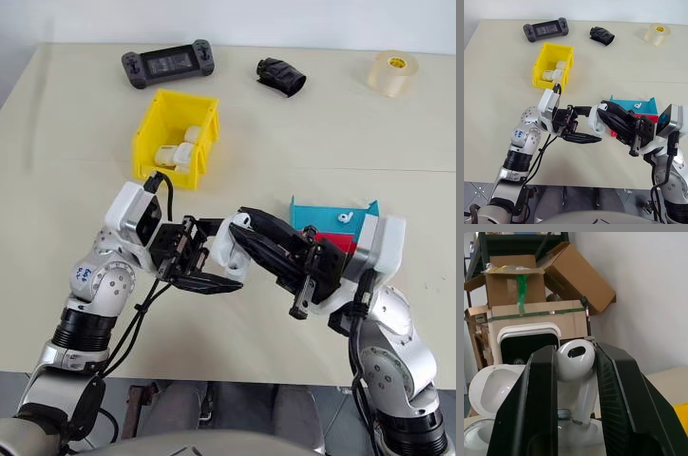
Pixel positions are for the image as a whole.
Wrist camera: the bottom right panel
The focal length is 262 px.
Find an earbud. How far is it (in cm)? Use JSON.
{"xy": [575, 360], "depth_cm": 9.3}
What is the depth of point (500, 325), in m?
1.01
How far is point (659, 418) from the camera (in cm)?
6.1
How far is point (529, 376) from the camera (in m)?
0.07
